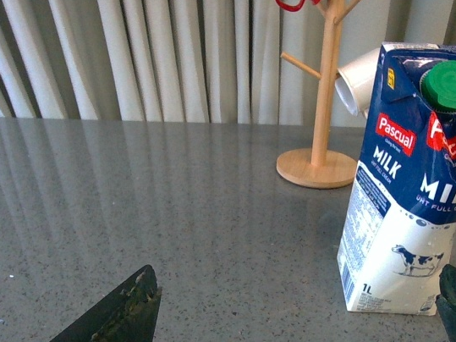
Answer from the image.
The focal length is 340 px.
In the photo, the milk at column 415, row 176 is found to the right of the gripper.
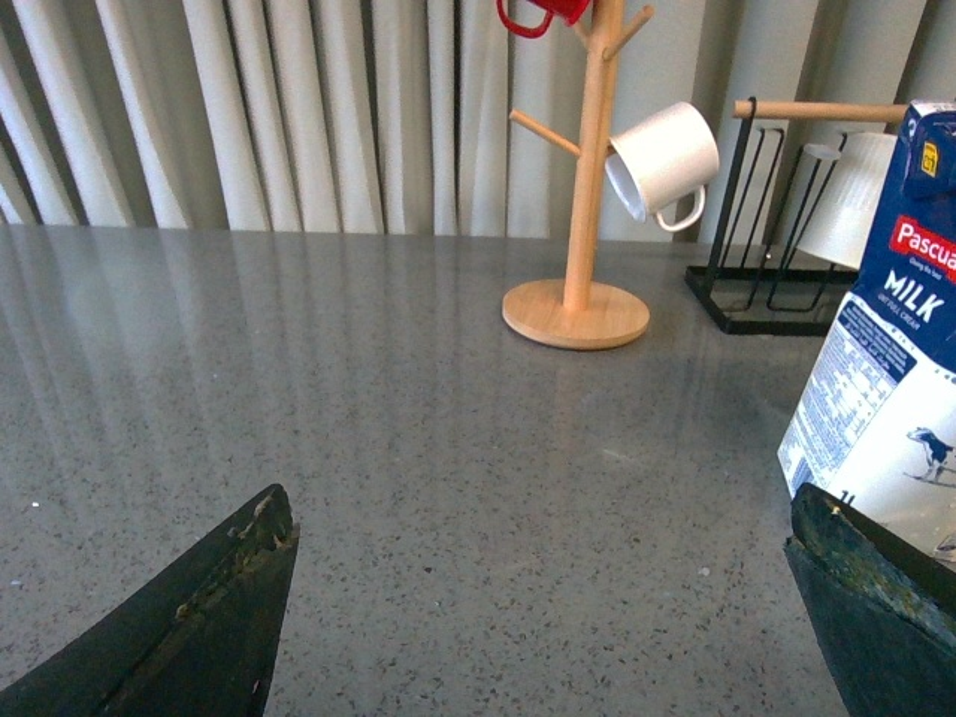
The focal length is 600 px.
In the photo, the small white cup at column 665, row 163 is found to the right of the gripper.
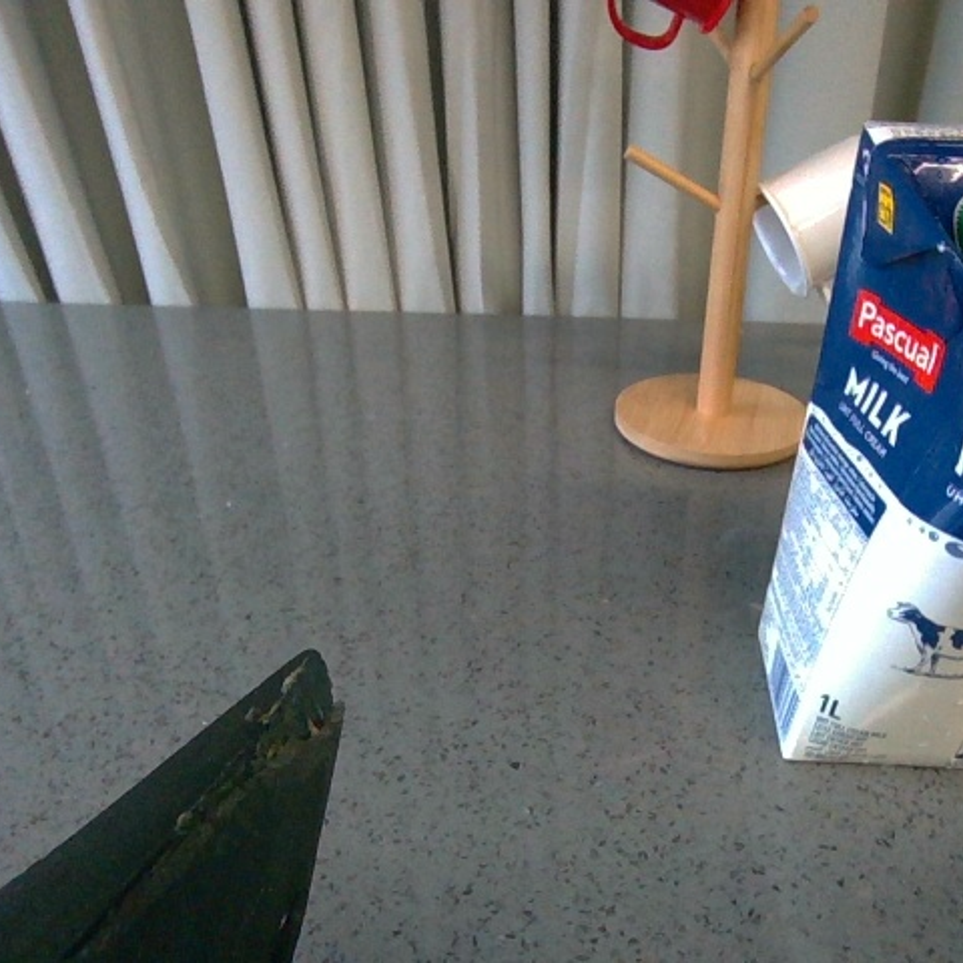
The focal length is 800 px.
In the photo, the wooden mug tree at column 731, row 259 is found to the right of the gripper.
